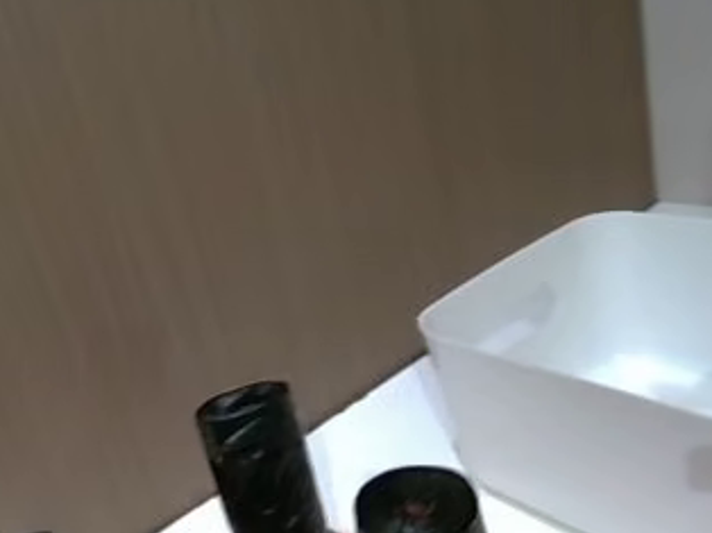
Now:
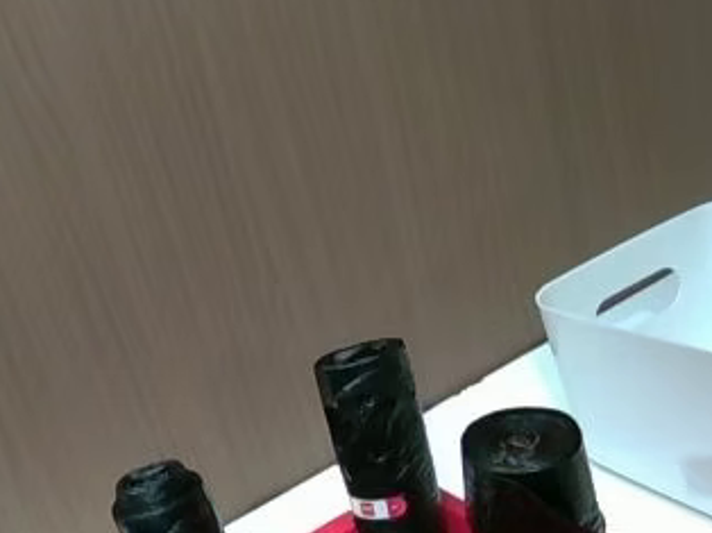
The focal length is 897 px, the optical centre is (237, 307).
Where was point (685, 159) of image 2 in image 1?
[555, 168]
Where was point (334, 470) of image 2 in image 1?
[218, 499]
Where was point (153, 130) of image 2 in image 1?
[15, 152]
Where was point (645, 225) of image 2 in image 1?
[518, 234]
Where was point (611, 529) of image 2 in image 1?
out of view
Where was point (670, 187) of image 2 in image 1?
[541, 196]
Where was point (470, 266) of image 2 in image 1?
[351, 282]
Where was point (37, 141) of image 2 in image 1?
out of view
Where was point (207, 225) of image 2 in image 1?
[78, 252]
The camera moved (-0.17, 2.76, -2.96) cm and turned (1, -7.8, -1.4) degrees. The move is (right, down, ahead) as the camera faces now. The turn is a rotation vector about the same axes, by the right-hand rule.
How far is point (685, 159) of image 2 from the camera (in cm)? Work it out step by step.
Same point in image 1: (555, 168)
Lens distortion: small
Without the rotation = (555, 168) rotated by (-1, 7.8, 1.4) degrees = (703, 186)
Shift in y = 186 − 159 = 27 px
Pixels from centre = 186 − 307 = -121 px
Depth = (focal length × move down − pixels from centre × move ahead) / shift = (897 × 2.76 − (-121) × (-2.96)) / 27 = (2475.72 − 358.16) / 27 = 2117.56 / 27 = 78.4 cm
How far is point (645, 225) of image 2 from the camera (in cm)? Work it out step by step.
Same point in image 1: (518, 234)
Lens distortion: small
Without the rotation = (518, 234) rotated by (-1, 7.8, 1.4) degrees = (660, 255)
Shift in y = 255 − 225 = 30 px
Pixels from centre = 255 − 307 = -52 px
Depth = (focal length × move down − pixels from centre × move ahead) / shift = (897 × 2.76 − (-52) × (-2.96)) / 30 = (2475.72 − 153.92) / 30 = 2321.8 / 30 = 77.4 cm
